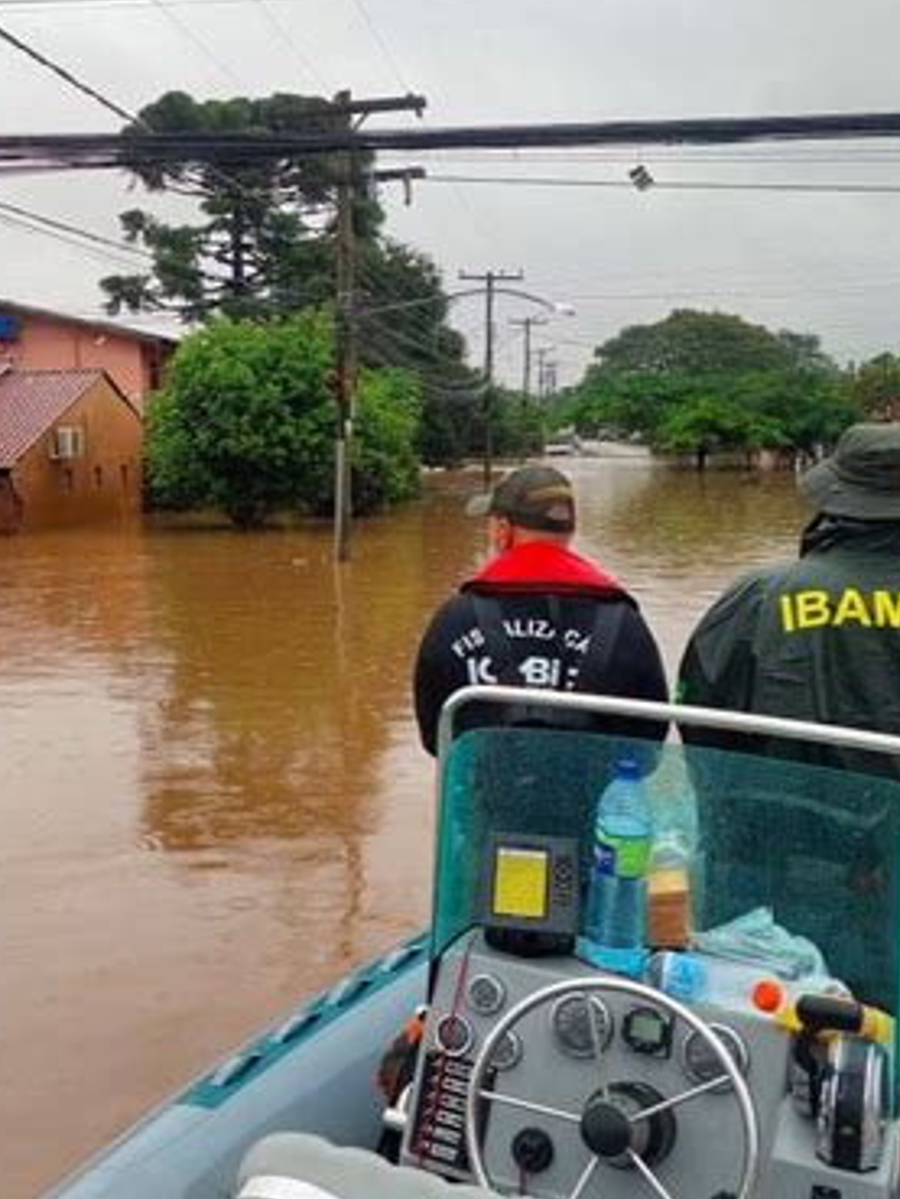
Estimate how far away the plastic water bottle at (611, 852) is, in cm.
190.8
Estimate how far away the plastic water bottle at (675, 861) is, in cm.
193.3
